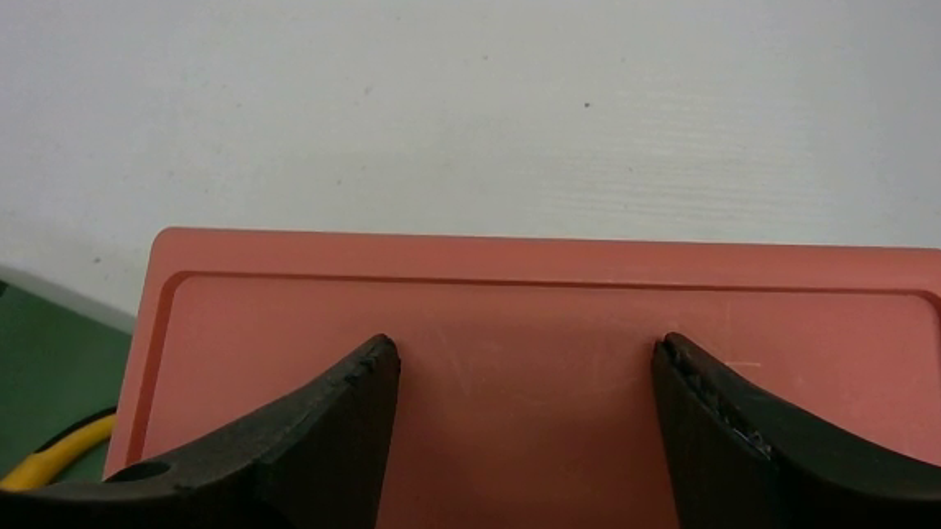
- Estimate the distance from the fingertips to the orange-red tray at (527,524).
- ~0.039 metres
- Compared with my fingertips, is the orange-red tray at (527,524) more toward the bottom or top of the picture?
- bottom
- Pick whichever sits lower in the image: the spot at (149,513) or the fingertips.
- the spot at (149,513)
